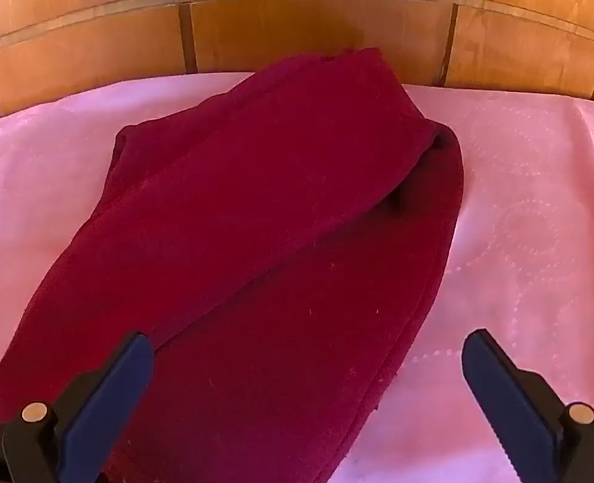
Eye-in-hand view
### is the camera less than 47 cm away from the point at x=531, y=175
yes

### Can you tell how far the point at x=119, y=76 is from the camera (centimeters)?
46.2

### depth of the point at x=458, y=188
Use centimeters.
25.6

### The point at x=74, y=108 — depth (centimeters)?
41.3

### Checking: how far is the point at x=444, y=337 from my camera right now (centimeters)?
20.4

